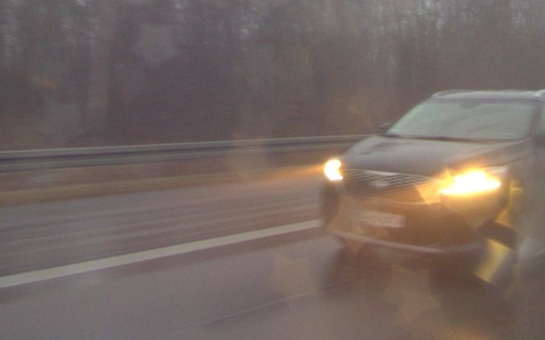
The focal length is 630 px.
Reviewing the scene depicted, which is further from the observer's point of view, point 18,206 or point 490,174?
point 18,206

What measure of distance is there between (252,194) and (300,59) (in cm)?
4416

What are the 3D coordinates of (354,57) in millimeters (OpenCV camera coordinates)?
(6001, -8180, 48556)

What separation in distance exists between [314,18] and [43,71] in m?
21.2

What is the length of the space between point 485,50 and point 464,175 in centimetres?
4957

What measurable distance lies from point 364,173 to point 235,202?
12.0ft

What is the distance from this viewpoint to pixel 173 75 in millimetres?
19436

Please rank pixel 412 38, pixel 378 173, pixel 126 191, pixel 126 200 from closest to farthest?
pixel 378 173, pixel 126 200, pixel 126 191, pixel 412 38

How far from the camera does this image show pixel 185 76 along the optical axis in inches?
733

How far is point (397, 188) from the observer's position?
247 inches

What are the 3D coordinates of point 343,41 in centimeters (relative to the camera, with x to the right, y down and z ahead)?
(486, -879, 4538)

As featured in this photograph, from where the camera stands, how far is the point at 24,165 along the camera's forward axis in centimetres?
968

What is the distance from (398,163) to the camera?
20.3 feet

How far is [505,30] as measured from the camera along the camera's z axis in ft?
159

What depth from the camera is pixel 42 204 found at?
9138mm

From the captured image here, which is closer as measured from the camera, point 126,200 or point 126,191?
point 126,200

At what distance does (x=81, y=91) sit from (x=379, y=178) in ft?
114

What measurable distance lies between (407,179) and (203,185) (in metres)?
6.23

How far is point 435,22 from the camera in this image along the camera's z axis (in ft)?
88.0

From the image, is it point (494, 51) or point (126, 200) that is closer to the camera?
point (126, 200)

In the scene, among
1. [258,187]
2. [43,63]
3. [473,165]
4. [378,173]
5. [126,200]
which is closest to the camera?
[473,165]

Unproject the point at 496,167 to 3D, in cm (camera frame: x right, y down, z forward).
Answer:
(189, -4, 587)

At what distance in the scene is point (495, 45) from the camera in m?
48.2
